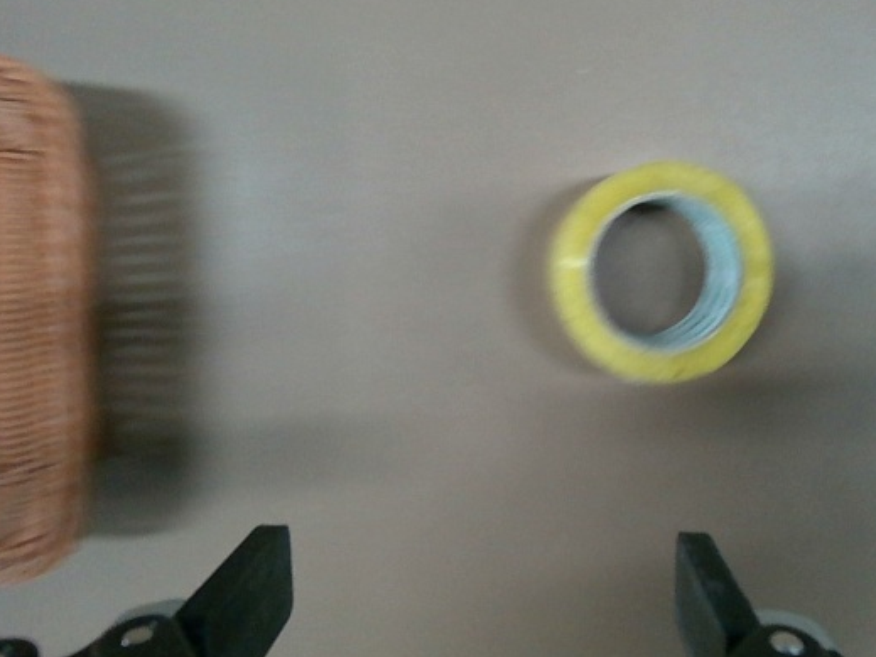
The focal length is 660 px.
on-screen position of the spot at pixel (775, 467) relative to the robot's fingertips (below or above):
above
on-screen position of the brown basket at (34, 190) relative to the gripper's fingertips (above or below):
above
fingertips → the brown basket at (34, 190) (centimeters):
33.0
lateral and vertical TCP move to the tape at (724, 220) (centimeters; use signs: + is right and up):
(11.5, 9.8)
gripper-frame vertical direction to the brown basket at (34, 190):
up
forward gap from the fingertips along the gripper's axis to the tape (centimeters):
18.9
